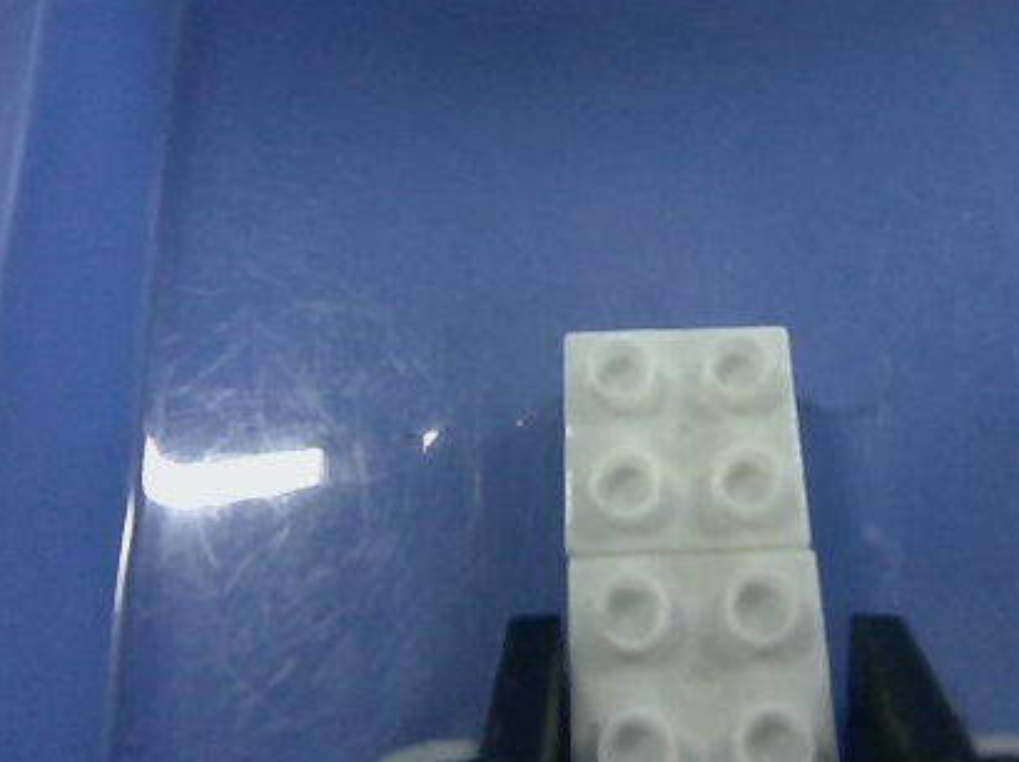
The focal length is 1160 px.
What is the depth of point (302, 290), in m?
0.193
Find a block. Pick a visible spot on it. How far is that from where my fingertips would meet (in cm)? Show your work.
Where the fingertips would meet: pixel (705, 686), depth ≈ 16.0 cm
Block: pixel (683, 461), depth ≈ 15.6 cm
Forward = object depth − fingertip depth = 15.6 − 16.0 = -0.4 cm
Right of the fingertips ≈ -0.3 cm
Down from the fingertips ≈ -3.2 cm
Straight-line distance = √(forward² + right² + down²) = √((-0.4)² + (-0.3)² + (-3.2)²) = 3.2 cm
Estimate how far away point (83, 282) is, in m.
0.182
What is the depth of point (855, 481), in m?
0.174
